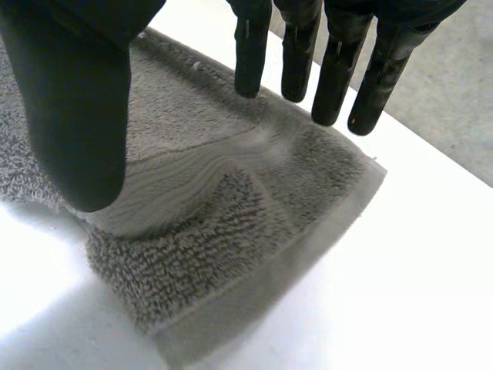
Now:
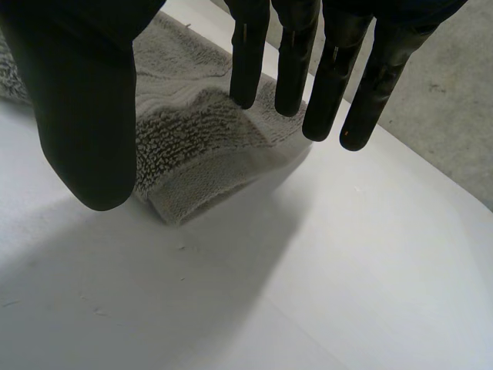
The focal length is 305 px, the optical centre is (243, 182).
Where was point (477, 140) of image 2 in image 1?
out of view
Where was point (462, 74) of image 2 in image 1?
out of view
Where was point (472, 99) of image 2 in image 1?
out of view
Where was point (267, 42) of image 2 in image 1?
[313, 60]
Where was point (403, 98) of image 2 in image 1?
[469, 120]
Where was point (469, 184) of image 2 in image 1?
out of view
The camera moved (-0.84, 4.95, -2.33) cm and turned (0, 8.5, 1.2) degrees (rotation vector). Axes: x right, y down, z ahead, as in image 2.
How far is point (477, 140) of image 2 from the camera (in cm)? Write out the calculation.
Match in image 1: out of view, so can't triangulate
Estimated depth ≈ 54.1 cm
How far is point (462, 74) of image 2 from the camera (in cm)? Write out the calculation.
Match in image 1: out of view, so can't triangulate
Estimated depth ≈ 51.5 cm
